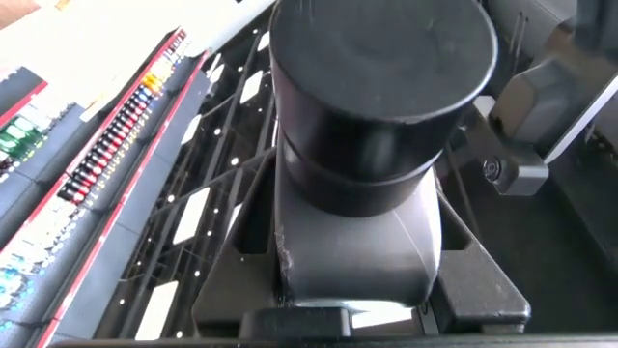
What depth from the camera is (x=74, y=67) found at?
30.00 inches

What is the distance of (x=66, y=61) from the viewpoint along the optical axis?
2.481 ft

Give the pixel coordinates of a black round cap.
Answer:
(378, 126)
